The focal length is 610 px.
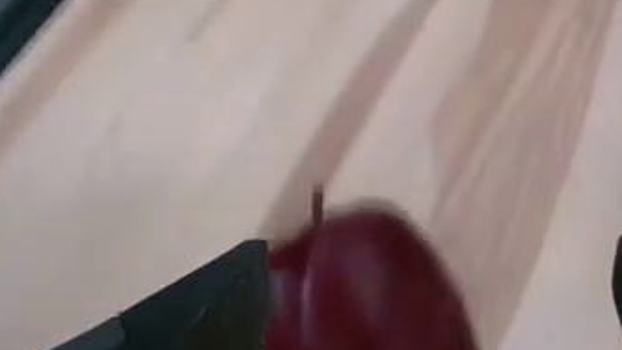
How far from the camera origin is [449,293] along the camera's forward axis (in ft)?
0.71

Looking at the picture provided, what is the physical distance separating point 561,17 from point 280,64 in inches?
5.41

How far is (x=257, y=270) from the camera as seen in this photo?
97mm

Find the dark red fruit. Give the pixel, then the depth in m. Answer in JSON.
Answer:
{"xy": [373, 330], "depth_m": 0.200}

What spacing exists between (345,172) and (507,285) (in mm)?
81

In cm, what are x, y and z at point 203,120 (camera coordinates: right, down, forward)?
(-4.4, -2.3, 26.2)

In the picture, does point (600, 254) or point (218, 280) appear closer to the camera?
point (218, 280)

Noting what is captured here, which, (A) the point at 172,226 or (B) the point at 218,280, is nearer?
(B) the point at 218,280

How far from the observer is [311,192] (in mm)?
252

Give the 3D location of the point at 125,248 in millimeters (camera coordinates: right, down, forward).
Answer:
(-71, 28, 245)

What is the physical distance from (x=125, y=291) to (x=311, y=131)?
97mm

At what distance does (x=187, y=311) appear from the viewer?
0.252 feet

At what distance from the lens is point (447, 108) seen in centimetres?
26.4

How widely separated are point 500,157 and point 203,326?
0.672 feet

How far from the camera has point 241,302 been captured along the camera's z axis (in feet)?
0.30

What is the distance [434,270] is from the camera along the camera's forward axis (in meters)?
0.22

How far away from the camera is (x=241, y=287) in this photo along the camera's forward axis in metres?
0.09

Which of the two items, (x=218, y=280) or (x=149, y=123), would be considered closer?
(x=218, y=280)
